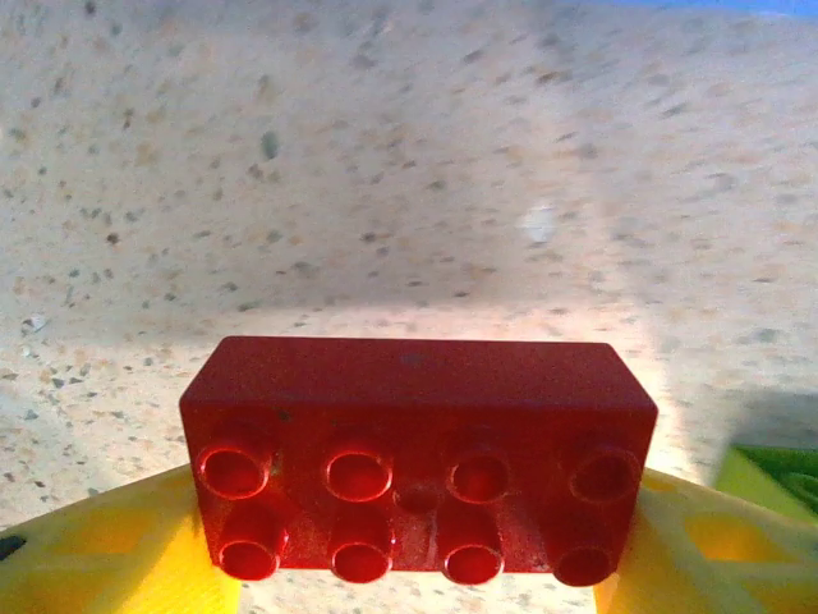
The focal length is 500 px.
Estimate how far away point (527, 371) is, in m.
0.07
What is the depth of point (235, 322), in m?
0.12
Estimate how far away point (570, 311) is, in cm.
12.6
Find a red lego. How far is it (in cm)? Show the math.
Location: (469, 461)
Endpoints: (191, 457), (642, 465)
Size in the image = sqrt((642 - 191)^2 + (465 - 457)^2) = 451 px
True size: about 6.1 cm
Depth = focal length * true size / size in the image = 500 * 6.1 / 451 = 6.8 cm
